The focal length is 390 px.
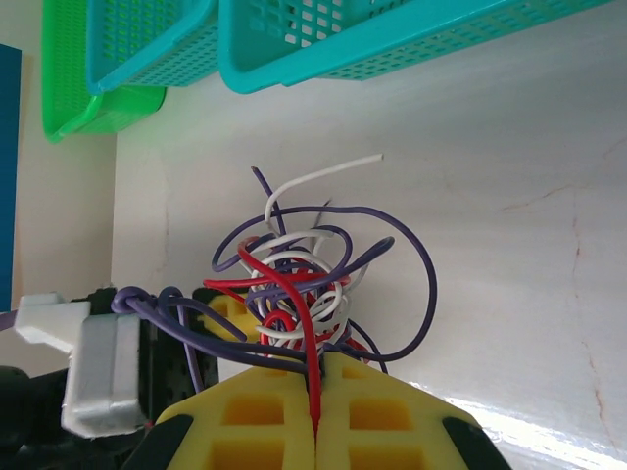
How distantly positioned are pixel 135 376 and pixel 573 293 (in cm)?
21.7

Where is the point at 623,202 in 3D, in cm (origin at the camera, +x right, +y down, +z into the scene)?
(15.5, -1.6, 18.9)

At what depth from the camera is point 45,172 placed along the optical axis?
0.62 m

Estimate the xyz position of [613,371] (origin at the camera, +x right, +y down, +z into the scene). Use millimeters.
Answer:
(150, 68, 190)

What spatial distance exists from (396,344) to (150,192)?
42.9cm

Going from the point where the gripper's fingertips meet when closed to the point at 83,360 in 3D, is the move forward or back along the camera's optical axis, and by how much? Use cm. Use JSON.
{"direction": "forward", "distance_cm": 5.9}

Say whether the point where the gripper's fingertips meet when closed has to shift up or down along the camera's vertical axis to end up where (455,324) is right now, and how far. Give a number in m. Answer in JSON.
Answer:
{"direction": "down", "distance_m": 0.024}

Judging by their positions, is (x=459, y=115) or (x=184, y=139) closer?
(x=459, y=115)

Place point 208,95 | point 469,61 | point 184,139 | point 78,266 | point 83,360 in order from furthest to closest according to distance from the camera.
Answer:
1. point 78,266
2. point 184,139
3. point 208,95
4. point 469,61
5. point 83,360

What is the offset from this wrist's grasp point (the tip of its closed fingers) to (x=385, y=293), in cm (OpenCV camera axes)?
(5.3, 0.9, 18.8)

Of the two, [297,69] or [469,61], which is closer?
[297,69]

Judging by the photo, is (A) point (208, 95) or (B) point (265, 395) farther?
(A) point (208, 95)

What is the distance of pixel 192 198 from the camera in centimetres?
47.2

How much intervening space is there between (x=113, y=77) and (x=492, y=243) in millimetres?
375

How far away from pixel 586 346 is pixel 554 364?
0.063 feet

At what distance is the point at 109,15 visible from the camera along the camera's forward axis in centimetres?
43.5

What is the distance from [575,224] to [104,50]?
19.06 inches

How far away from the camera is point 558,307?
20.7 cm

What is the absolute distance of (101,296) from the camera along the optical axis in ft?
0.56

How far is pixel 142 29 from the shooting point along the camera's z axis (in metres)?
0.46

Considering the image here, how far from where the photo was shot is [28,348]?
2.022 ft

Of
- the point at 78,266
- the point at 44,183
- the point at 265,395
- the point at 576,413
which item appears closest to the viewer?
the point at 265,395

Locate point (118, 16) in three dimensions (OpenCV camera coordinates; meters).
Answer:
(-0.224, -0.253, 0.441)

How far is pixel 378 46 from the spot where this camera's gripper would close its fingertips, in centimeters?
14.2

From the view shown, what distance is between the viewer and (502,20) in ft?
0.64

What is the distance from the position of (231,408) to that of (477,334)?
207 mm

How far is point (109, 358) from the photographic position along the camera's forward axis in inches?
6.11
